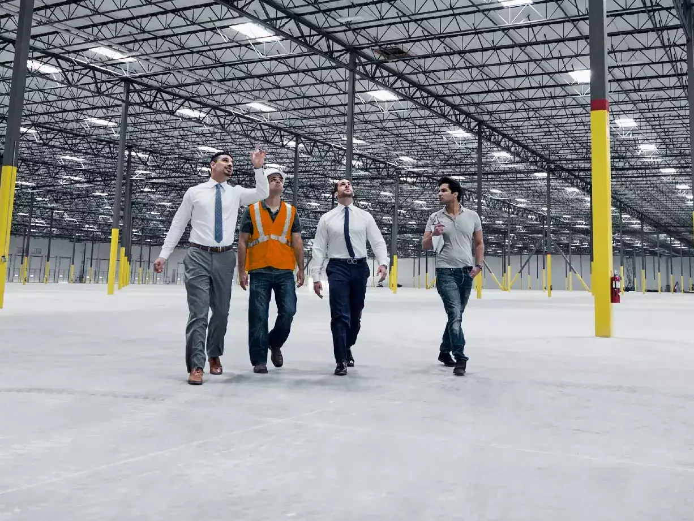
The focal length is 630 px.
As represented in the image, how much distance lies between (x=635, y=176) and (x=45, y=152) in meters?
36.8

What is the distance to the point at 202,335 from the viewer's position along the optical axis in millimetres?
5059

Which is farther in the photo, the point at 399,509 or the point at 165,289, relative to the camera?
the point at 165,289

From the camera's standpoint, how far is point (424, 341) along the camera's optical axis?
8.33 metres

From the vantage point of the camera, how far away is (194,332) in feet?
16.5

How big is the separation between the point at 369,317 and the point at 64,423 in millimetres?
9903

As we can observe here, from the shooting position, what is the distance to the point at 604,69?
9555mm

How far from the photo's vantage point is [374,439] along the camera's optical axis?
3.22 metres

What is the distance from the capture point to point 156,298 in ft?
70.5

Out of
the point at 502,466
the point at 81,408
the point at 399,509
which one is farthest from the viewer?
the point at 81,408

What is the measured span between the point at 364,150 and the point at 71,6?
1988 centimetres

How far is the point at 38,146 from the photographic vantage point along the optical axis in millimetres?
39094

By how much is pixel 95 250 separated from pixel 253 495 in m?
82.0

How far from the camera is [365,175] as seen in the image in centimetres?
4116

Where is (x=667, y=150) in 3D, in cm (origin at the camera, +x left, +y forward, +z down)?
(-1749, 3459, -602)

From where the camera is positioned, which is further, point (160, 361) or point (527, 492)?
point (160, 361)

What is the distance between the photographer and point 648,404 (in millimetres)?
4219

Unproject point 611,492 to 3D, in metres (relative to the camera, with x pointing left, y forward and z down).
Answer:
(-1.01, 2.43, 0.89)

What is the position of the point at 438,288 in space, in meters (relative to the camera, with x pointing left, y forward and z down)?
(-0.87, 5.99, 0.26)

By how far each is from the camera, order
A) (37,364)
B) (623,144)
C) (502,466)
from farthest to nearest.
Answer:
(623,144), (37,364), (502,466)

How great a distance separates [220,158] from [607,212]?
6.37m

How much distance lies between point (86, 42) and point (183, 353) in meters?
19.7

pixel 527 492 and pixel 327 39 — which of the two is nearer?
pixel 527 492
